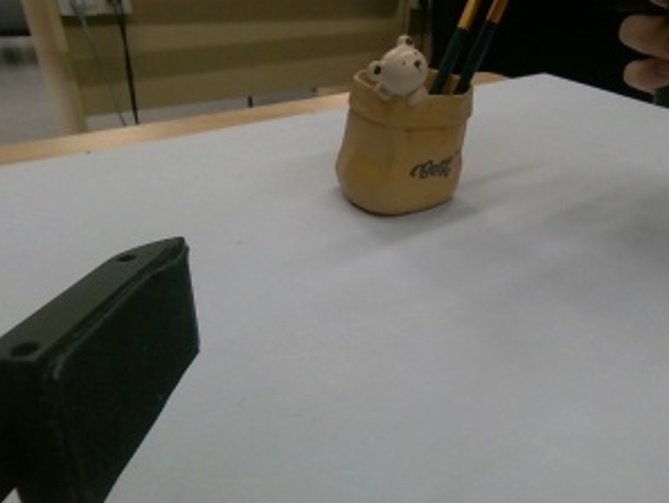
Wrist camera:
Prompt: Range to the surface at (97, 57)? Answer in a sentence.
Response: From the viewpoint of this photo, the surface at (97, 57) is 55.8 inches away.

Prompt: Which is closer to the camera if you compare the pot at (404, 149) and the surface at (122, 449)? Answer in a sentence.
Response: Of the two, the pot at (404, 149) and the surface at (122, 449), the one nearest the camera is the surface at (122, 449).

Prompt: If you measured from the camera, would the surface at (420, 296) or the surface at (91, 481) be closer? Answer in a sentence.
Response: Between the surface at (420, 296) and the surface at (91, 481), the one closer to the camera is the surface at (91, 481).

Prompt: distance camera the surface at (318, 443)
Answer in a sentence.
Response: From the viewpoint of this photo, the surface at (318, 443) is 6.9 inches away.

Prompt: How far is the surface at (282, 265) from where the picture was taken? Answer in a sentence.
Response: Seen from the camera, the surface at (282, 265) lies at a depth of 10.6 inches.

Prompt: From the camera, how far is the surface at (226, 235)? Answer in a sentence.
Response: In this image, the depth of the surface at (226, 235) is roughly 11.5 inches.

